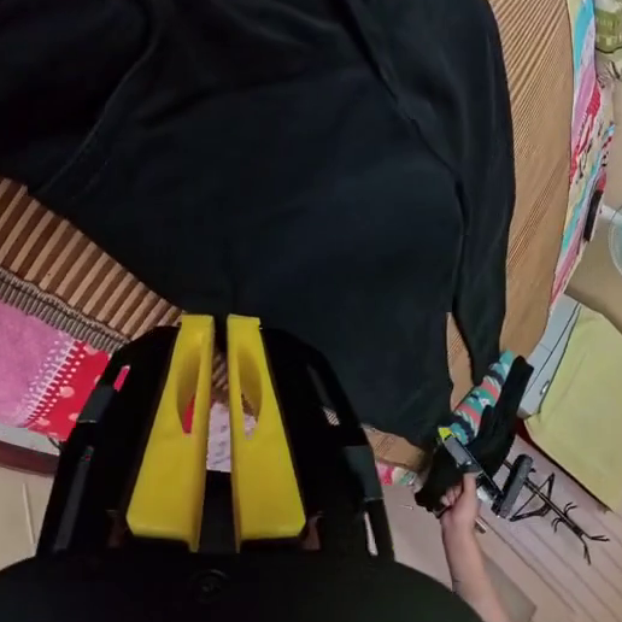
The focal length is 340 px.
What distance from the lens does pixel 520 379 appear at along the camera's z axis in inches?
38.46

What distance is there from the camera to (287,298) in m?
0.220

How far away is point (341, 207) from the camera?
0.706 feet

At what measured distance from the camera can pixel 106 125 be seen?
0.114m

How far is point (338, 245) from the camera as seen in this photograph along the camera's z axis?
22.6 cm

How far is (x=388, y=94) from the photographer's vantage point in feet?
0.667

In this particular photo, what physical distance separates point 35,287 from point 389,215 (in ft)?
0.765

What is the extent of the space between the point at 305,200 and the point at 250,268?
0.052m

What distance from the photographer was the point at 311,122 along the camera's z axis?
17.7 cm

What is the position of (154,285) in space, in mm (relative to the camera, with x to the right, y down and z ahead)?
(-84, -15, 172)

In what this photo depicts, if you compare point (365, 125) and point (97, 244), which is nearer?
point (97, 244)

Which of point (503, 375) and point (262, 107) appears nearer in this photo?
point (262, 107)

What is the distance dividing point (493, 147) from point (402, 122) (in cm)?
19.1

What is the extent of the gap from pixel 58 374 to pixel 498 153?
1.550 feet

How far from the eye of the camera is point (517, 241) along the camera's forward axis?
0.567m

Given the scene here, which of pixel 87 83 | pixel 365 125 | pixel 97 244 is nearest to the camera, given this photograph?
pixel 87 83

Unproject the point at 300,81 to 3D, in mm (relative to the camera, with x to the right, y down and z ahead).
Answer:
(1, -122, 160)

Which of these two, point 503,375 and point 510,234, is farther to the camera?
point 503,375

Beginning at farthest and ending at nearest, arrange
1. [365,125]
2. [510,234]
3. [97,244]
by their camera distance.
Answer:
1. [510,234]
2. [365,125]
3. [97,244]

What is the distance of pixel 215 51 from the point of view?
127mm

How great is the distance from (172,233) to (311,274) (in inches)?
3.79

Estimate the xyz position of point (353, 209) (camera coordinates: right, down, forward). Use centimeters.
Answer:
(3.0, -6.7, 22.3)

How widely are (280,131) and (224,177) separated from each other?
4.0cm
